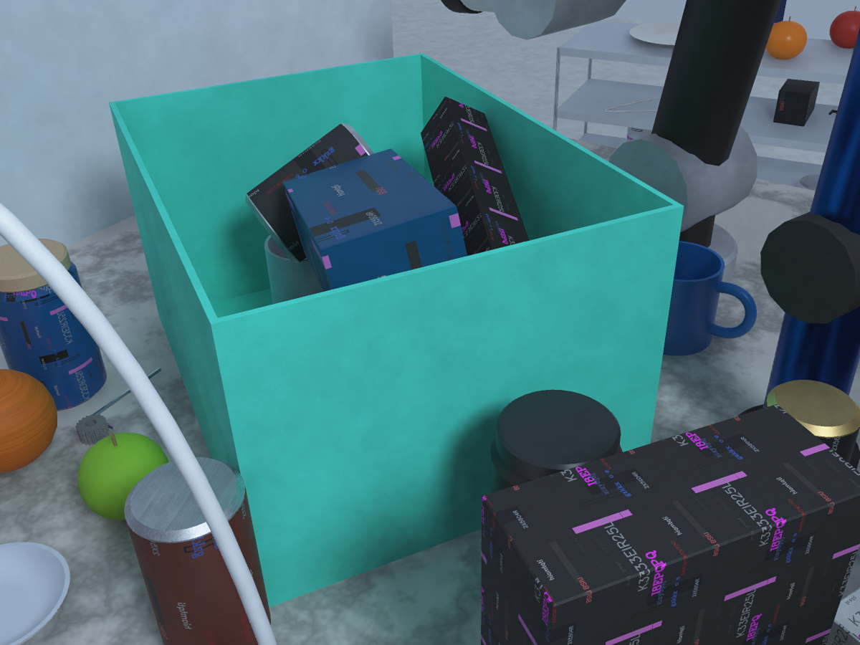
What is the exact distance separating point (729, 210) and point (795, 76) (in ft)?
2.872

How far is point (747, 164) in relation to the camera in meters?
0.846

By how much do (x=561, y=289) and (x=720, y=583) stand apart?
0.229m

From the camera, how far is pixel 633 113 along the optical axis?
196.8cm

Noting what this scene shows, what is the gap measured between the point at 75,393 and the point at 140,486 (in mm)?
289

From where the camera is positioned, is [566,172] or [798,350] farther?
[566,172]

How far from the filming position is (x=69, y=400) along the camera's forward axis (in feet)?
2.418

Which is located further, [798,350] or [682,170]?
[682,170]

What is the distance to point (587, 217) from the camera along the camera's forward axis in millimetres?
644

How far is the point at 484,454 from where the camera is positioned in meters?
0.579

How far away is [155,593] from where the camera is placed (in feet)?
1.596

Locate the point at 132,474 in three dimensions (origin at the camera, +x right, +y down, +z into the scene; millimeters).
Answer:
(-208, 106, 603)

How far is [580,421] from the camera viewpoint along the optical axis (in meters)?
0.485

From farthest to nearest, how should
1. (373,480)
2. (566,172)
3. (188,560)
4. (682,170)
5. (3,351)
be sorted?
(682,170) → (3,351) → (566,172) → (373,480) → (188,560)

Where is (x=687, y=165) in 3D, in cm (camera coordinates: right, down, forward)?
(23.9, -14.5, 80.1)

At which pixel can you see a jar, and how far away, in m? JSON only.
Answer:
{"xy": [46, 331], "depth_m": 0.699}

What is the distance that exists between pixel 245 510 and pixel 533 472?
163mm

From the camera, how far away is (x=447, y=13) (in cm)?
526.4

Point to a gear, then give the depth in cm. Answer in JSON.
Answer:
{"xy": [92, 429], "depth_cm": 70.1}
